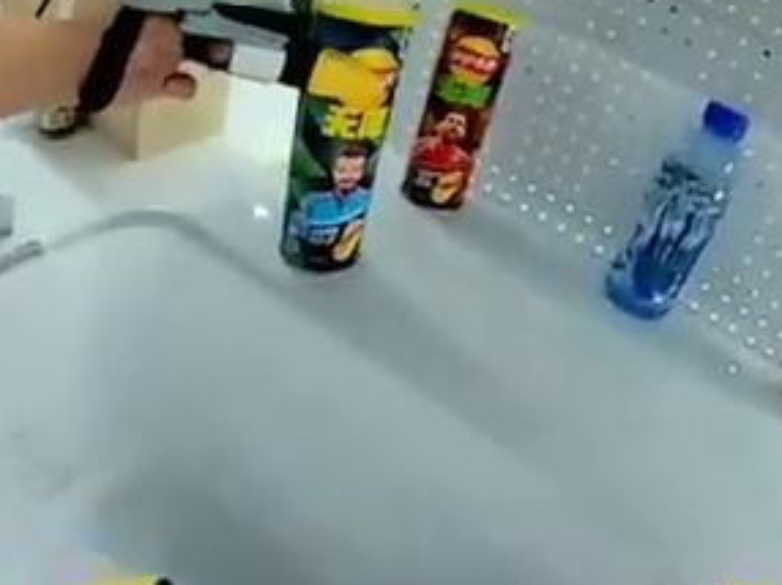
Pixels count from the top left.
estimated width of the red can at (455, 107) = 61 mm
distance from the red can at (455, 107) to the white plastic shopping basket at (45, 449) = 451 mm
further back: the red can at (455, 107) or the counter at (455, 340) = The red can
